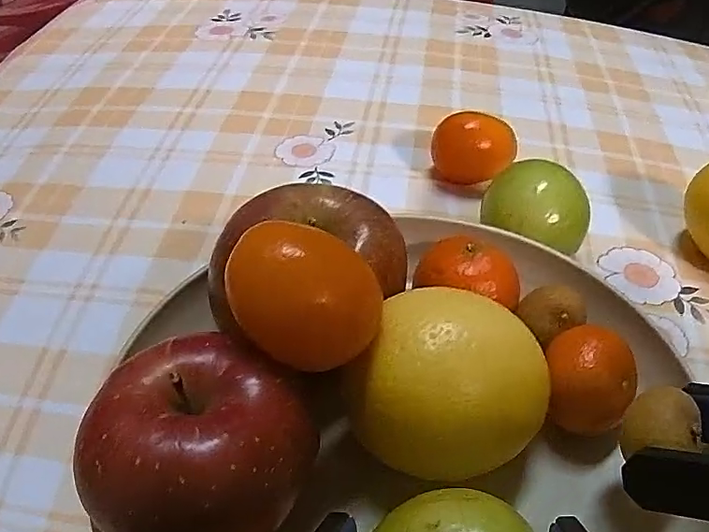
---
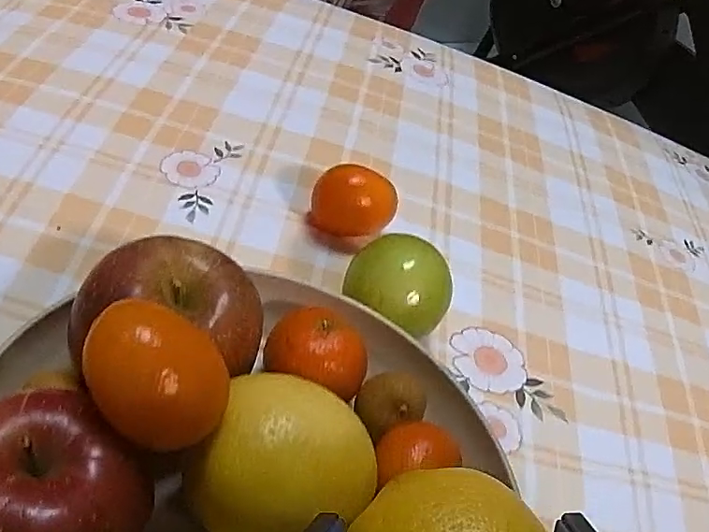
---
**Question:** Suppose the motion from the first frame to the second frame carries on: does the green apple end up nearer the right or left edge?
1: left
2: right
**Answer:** 1

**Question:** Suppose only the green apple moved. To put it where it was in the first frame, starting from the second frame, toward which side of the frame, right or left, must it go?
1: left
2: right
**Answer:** 2

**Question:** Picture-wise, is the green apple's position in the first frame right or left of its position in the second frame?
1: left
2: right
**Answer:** 2

